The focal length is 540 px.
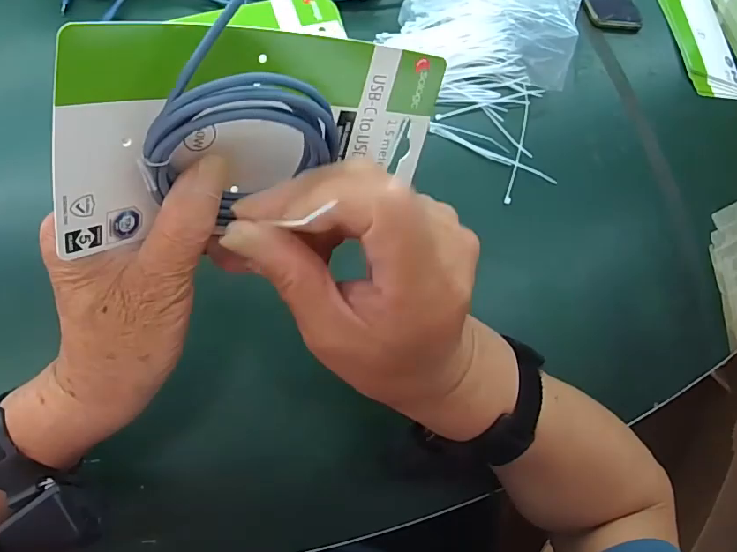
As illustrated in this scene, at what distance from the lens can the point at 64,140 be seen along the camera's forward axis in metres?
0.171

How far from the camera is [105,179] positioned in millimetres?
193

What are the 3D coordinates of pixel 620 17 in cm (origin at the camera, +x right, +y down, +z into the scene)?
(29.1, -25.0, 49.1)

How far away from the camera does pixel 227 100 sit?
0.595 feet

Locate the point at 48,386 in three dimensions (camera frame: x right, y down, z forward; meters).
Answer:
(-0.145, 0.058, 0.219)

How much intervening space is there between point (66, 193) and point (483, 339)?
0.209 metres

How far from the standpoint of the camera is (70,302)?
205mm

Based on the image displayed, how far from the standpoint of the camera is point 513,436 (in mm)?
280

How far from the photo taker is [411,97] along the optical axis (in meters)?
0.252

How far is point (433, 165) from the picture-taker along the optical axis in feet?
1.375

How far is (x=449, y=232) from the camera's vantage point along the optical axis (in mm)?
203

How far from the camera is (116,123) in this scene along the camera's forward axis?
0.606 ft

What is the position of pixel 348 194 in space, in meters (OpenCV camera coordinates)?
(-0.007, -0.027, 0.181)
